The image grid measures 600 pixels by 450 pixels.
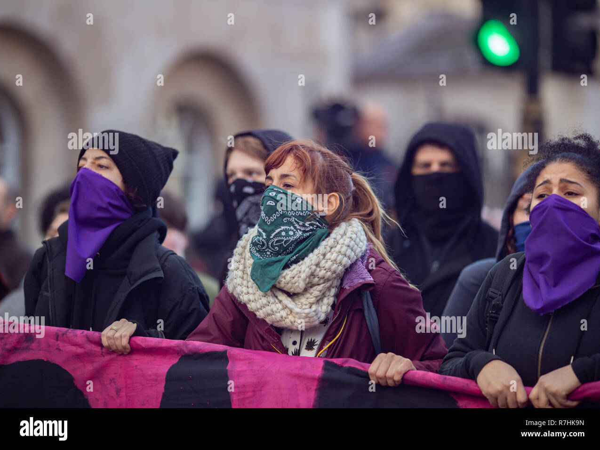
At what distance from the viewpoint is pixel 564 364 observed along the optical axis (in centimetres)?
543

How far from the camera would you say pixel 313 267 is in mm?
6133

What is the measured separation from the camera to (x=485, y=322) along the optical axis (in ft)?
19.5

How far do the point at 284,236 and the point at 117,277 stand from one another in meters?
1.39

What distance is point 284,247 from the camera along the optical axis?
20.5 ft

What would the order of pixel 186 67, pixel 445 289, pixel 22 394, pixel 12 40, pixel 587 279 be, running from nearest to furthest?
pixel 587 279, pixel 22 394, pixel 445 289, pixel 12 40, pixel 186 67

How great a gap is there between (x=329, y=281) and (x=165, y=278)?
128cm

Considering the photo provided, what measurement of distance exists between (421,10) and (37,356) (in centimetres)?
6677

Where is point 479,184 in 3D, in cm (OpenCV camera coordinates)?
(108, -25, 924)

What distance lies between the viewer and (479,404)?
5569 mm

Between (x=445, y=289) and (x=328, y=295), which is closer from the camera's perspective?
(x=328, y=295)

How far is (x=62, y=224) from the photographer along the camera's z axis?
7.64m

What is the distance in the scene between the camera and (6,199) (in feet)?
42.4

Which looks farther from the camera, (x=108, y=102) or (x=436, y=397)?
(x=108, y=102)

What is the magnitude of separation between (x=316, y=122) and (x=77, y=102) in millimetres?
5212

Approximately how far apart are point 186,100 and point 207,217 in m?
2.51

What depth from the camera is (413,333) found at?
6.21m

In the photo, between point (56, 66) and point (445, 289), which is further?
point (56, 66)

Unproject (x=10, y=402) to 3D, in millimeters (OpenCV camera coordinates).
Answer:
(-1322, 808, 7002)

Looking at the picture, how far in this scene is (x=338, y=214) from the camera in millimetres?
6621

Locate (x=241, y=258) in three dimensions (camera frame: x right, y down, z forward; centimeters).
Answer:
(-25, 14, 661)

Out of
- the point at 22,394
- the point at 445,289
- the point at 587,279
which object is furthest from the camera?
the point at 445,289

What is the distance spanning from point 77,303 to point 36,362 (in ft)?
1.20
